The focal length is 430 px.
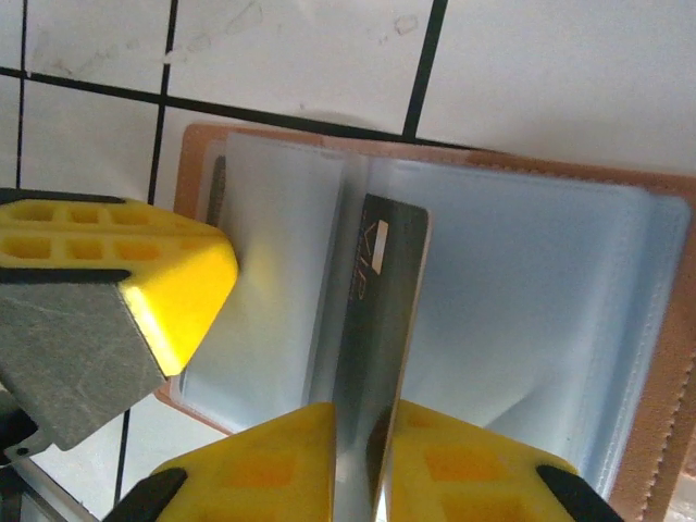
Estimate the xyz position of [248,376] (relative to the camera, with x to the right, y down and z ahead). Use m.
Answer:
(-0.034, 0.038, 0.145)

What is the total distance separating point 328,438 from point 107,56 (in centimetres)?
17.8

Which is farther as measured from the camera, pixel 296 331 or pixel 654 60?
pixel 296 331

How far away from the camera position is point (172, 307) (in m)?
0.112

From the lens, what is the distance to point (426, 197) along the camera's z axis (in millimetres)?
110

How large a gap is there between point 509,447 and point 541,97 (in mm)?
78

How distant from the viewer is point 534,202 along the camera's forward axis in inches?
3.86

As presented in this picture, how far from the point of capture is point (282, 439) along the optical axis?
0.073 meters

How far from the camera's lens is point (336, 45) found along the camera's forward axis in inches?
4.87

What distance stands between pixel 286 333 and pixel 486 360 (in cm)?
6.1

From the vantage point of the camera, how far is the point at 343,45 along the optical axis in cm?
12.3

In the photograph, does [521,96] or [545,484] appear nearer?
[545,484]

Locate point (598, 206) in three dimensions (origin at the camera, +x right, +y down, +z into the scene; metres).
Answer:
(0.054, -0.013, 0.092)

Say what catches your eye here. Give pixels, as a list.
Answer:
- black VIP card (382, 295)

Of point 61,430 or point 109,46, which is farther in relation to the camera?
point 109,46

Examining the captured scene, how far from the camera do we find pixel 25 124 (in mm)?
205

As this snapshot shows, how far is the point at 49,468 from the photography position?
22.4 centimetres

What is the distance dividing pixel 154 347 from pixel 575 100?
119mm
